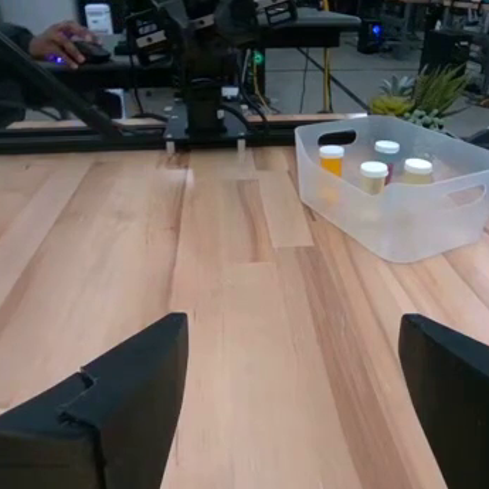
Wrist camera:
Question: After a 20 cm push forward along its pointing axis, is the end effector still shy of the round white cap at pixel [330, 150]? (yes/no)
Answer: Yes.

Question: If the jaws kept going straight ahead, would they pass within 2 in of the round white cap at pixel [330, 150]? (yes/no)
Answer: No.

